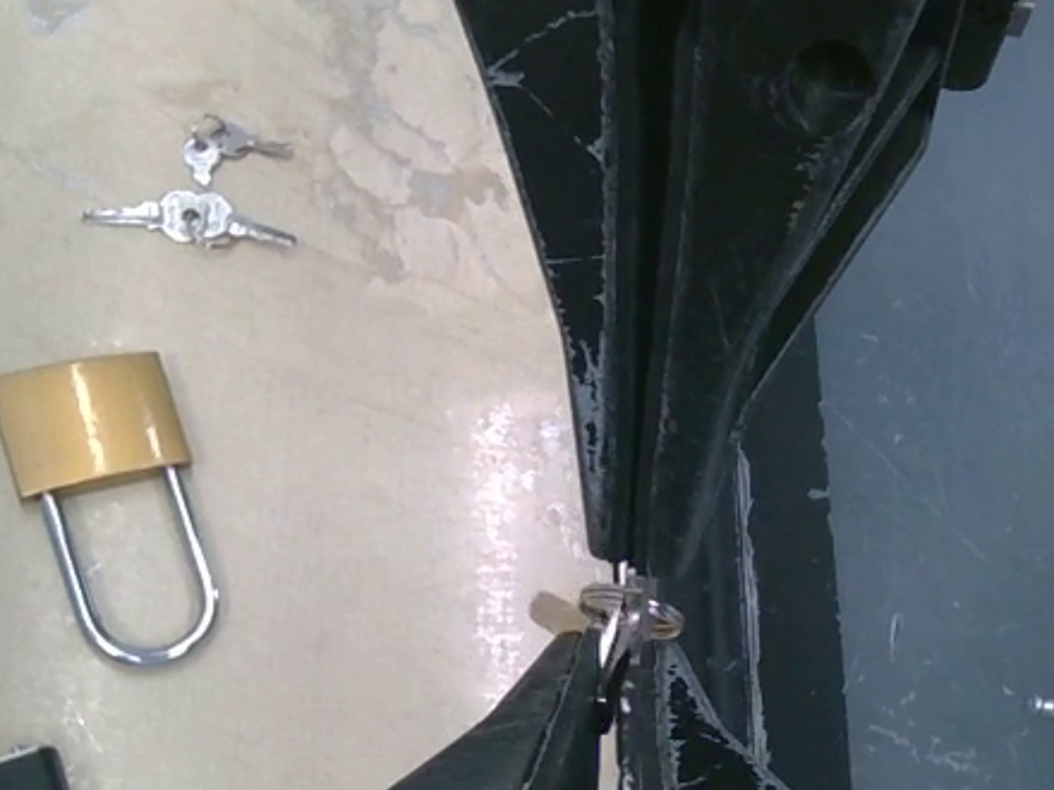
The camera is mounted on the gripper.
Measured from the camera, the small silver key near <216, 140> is 43.2 centimetres away.
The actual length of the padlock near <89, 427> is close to 11.1 centimetres.
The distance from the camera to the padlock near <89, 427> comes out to 36.2 centimetres.
